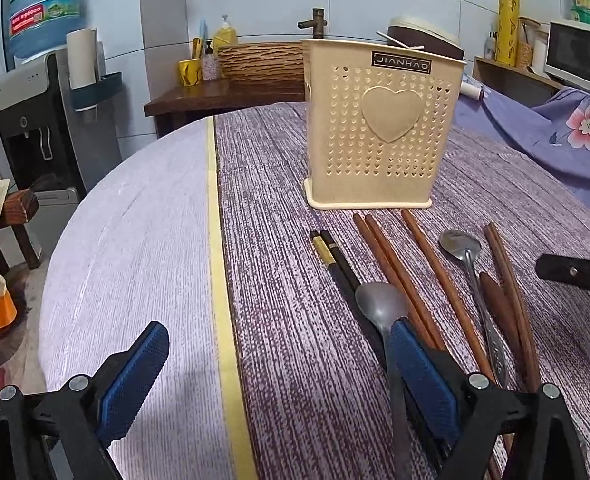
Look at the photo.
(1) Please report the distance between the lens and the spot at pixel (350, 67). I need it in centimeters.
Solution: Around 19.2 centimetres
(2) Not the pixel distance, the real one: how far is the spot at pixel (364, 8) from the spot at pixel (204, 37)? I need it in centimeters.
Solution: Around 67.3 centimetres
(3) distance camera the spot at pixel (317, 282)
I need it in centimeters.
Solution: Around 20.5 centimetres
